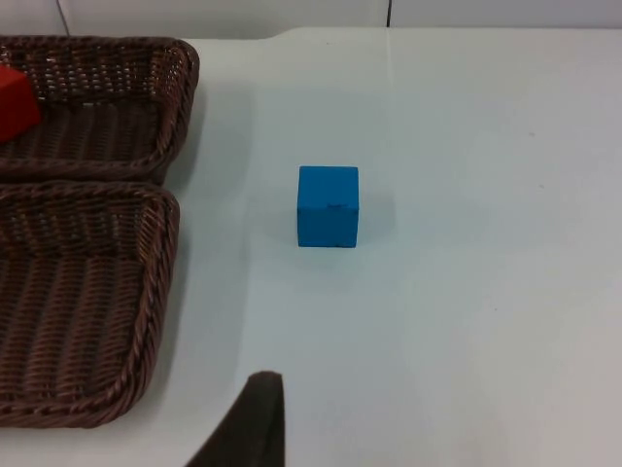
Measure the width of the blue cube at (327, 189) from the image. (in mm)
48
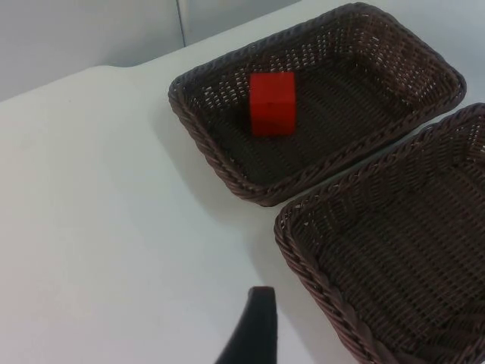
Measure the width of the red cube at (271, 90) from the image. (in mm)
47
